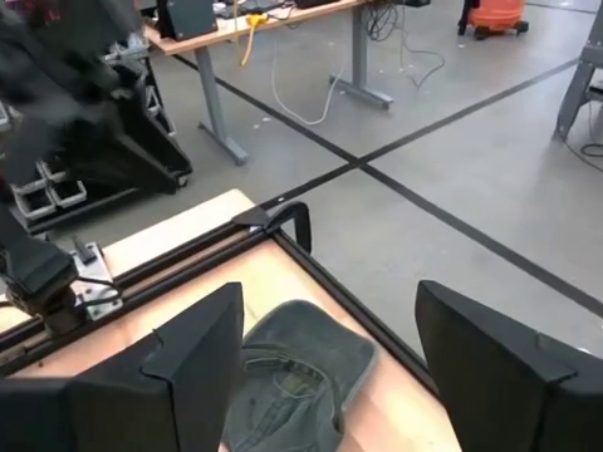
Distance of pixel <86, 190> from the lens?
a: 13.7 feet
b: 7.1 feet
b

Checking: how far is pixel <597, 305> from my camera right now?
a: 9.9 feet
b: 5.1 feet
b

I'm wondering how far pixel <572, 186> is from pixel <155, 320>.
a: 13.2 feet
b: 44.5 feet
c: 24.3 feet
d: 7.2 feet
d

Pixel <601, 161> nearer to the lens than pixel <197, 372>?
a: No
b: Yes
a

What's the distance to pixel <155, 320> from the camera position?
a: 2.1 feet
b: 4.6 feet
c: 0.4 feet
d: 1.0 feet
a

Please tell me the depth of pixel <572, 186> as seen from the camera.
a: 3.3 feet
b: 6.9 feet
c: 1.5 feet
b

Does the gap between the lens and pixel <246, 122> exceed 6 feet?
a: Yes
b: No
a

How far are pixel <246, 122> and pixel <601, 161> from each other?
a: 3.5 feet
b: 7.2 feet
b

